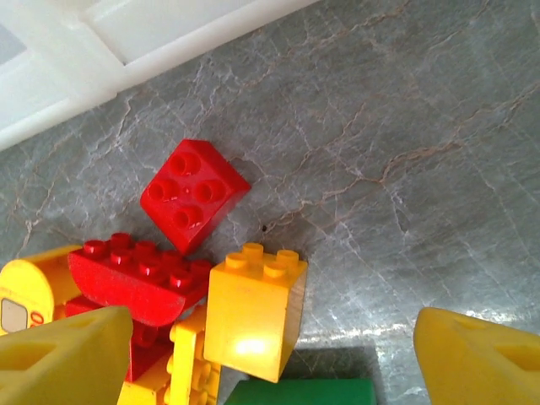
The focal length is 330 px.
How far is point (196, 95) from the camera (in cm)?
15.3
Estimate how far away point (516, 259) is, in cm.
12.0
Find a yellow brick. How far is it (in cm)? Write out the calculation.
Location: (254, 308)
Opposite edges: (245, 373), (262, 245)
Size in the image = sqrt((262 - 245)^2 + (373 - 245)^2) = 129 px
Actual size ≈ 5.0 cm
Distance = focal length * actual size / size in the image = 330 * 5.0 / 129 = 12.8 cm
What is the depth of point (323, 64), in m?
0.133
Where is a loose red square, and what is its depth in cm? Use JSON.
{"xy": [194, 193], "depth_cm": 13.6}
